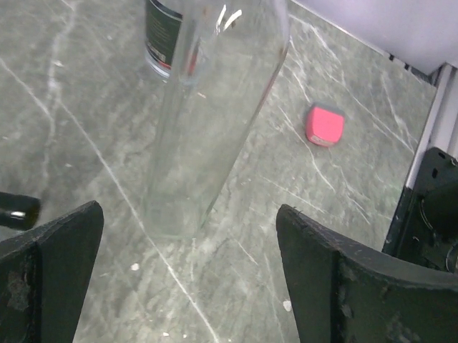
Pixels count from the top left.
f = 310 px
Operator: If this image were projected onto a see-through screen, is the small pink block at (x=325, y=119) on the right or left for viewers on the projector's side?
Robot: right
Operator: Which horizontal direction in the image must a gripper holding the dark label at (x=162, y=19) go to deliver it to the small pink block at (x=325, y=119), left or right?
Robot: right
